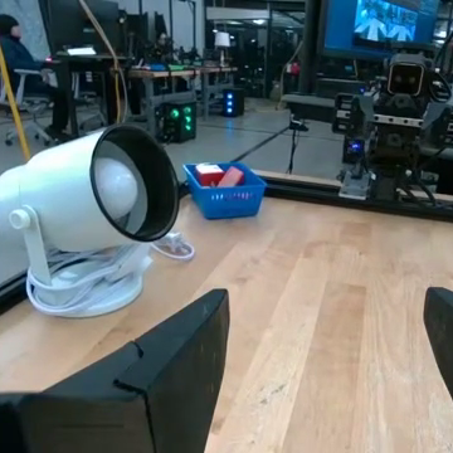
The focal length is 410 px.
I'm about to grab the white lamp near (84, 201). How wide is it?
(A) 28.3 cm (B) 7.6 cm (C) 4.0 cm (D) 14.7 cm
D
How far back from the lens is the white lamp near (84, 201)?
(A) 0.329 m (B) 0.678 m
A
